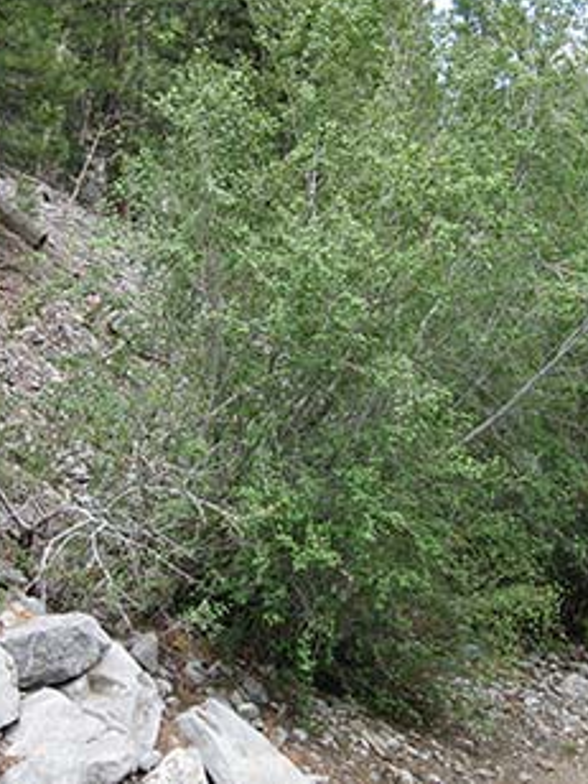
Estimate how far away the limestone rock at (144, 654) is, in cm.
479.3
